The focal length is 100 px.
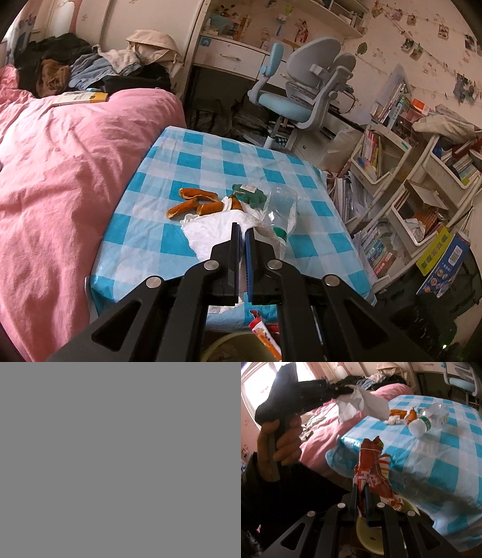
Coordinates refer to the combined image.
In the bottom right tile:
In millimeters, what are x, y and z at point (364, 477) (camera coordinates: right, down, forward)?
(4, 21, 118)

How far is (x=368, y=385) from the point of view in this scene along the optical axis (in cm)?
79.0

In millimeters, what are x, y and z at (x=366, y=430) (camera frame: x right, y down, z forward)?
(17, -96, 312)

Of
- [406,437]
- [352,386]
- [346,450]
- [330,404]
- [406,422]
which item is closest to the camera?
[352,386]

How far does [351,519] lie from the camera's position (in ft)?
0.215

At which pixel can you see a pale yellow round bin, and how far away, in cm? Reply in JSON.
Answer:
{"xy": [372, 543], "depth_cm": 26.2}

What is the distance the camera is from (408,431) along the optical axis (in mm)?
234

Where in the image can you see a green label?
[429,418]

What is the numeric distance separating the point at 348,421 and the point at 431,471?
35.0 centimetres

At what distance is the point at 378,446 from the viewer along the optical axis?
0.490ft

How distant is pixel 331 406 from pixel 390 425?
816mm

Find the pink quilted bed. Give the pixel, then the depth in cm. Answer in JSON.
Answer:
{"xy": [323, 431], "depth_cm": 41.5}

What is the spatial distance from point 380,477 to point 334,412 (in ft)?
1.981

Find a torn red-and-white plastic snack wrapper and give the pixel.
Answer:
[372,473]

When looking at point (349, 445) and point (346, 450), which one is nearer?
point (349, 445)

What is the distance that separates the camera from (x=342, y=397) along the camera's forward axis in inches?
6.04

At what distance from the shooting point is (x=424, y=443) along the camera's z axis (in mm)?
185

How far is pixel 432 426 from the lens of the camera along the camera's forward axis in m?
0.209

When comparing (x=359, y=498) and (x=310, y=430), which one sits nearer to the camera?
(x=359, y=498)

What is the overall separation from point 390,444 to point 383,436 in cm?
4.1

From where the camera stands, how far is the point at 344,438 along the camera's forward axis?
333 mm
